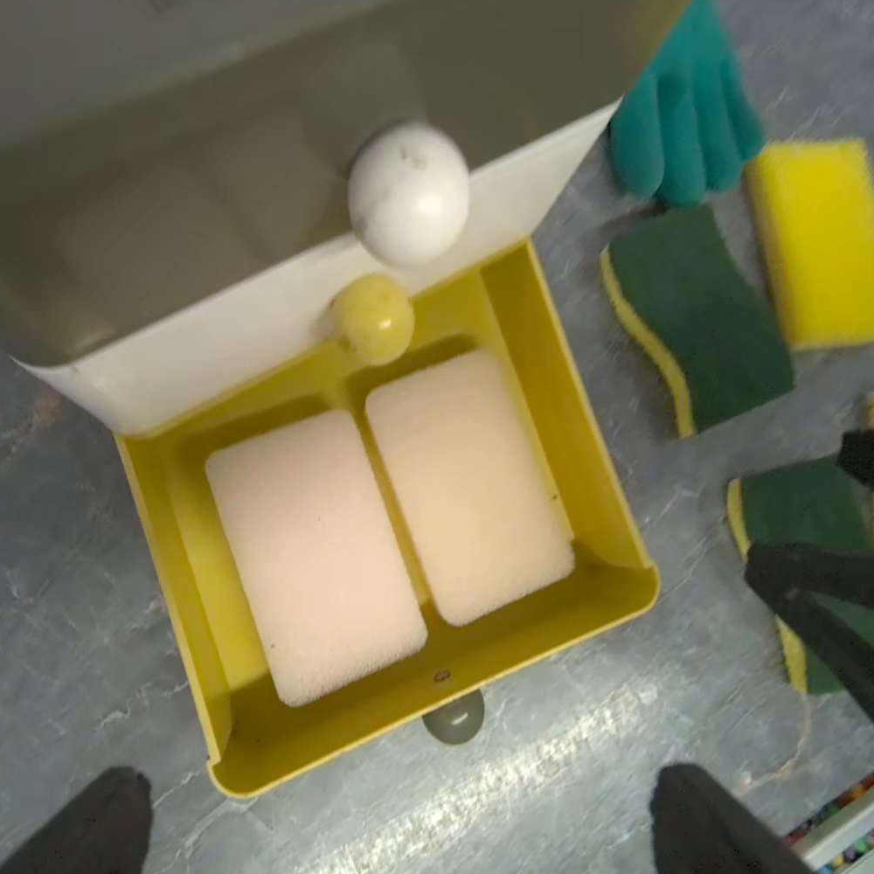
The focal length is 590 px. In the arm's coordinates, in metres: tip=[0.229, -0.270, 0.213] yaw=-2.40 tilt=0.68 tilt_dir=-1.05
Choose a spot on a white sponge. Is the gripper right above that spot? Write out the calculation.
White sponge: at (299, 499)
Spot straight below the gripper: (322, 662)
Error right in the image ≈ -0.011 m
Error up in the image ≈ 0.068 m
Image right, in the arm's axes = (cos(yaw), sin(yaw)) = (cos(-2.40), sin(-2.40)) = (-0.737, -0.675)
Image up, in the arm's axes = (-sin(yaw), cos(yaw)) = (0.675, -0.737)
Move = error right · image right + error up · image up = -0.011 · (-0.737, -0.675) + 0.068 · (0.675, -0.737) = (0.054, -0.043) m
Target = tip + move = (0.229, -0.270) + (0.054, -0.043) = (0.283, -0.313) m
Length of the move = √(0.054² + (-0.043)²) = 0.069 m
Lined up (within 0.02 m)? 0.069 ≥ 0.02, so no
